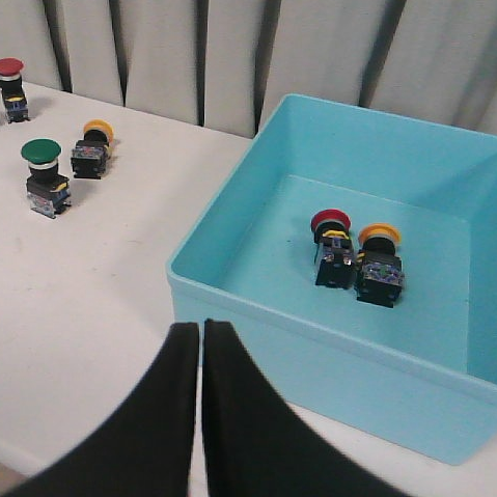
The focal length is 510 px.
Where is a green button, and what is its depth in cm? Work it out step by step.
Pixel: (39, 152)
Edges: (21, 152), (60, 152)
Apparent span = 60 - 21 = 39 px
Actual span ~ 3.8 cm
Distance from the camera = focal length * actual span / apparent span = 510 * 3.8 / 39 = 49.7 cm
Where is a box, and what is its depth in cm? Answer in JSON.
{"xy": [429, 373], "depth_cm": 30.2}
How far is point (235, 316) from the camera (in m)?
0.350
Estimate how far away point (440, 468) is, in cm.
36.4
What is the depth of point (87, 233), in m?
0.532
